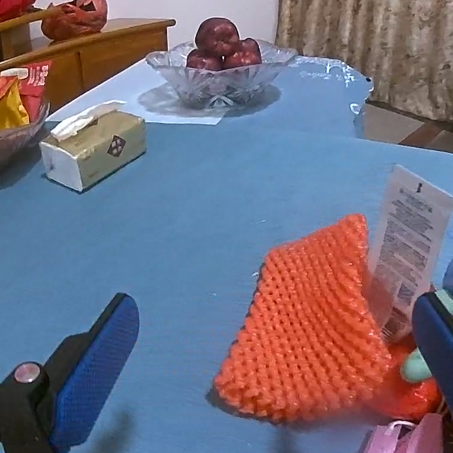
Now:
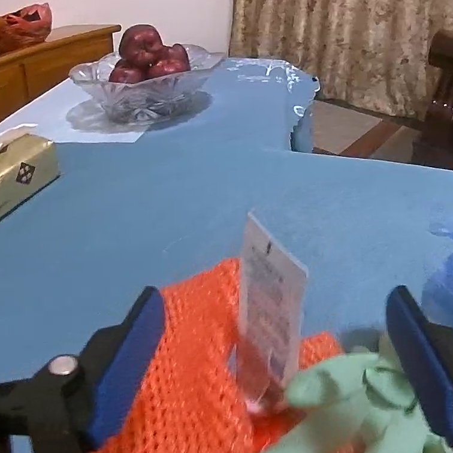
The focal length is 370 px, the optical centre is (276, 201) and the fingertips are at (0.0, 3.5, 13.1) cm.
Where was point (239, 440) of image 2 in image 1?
[382, 352]
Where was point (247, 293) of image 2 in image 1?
[384, 233]
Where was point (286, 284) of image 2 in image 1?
[435, 213]
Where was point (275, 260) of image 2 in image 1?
[426, 196]
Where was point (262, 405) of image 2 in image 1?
[384, 335]
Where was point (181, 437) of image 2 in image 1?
[317, 364]
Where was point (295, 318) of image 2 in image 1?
[437, 243]
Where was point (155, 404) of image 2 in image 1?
[283, 341]
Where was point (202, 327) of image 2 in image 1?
[329, 271]
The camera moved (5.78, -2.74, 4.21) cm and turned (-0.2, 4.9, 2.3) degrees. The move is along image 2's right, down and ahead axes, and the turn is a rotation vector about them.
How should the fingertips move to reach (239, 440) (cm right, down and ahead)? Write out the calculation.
Same point in image 1: (382, 352)
Lens distortion: too large to triangulate
Depth by eye ≈ 13.6 cm
Right of the camera ≈ -1.6 cm
Down from the camera ≈ 10.4 cm
Offset = (right, down, depth) - fingertips = (-1.6, 10.4, 13.6) - (0.0, 3.5, 13.1) = (-1.6, 6.9, 0.5) cm
Between the fingers? no
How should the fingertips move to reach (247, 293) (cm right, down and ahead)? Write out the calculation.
Same point in image 1: (384, 233)
Lens distortion: small
Corrected for the turn = (384, 233) rotated by (0.2, -4.9, -2.3) degrees = (352, 227)
Disparity in x = 352 - 247 = 105 px
Pixels from centre = 352 - 276 = 76 px
Depth = (focal length · move right - pixels from centre · move ahead) / disparity = (370 · 5.78 - 76 · 4.21) / 105 = (2138.6 - 319.96) / 105 = 1818.64 / 105 = 17.3 cm
Right of the camera = (x - centre x) · depth / focal length = (247 - 276) · 17.3 / 370 = -1.4 cm
Down from the camera = (y - centre y) · depth / focal length = (293 - 201) · 17.3 / 370 = 4.3 cm
Offset = (right, down, depth) - fingertips = (-1.4, 4.3, 17.3) - (0.0, 3.5, 13.1) = (-1.4, 0.8, 4.2) cm
Between the fingers? no
